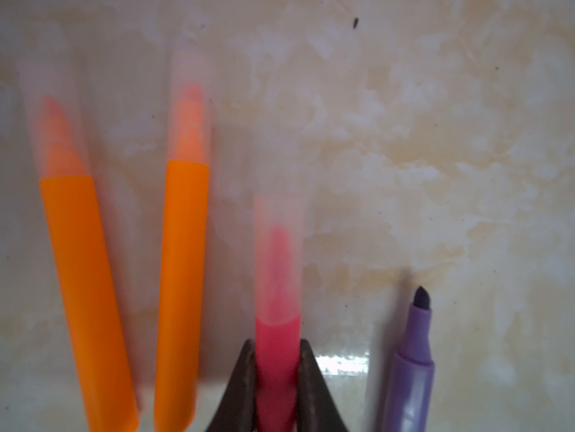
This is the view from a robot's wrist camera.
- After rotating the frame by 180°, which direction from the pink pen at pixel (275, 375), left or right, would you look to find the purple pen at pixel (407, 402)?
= left
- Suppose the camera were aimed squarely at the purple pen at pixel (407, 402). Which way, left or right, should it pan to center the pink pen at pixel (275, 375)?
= left
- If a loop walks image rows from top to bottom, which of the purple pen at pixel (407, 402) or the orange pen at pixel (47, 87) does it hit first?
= the orange pen
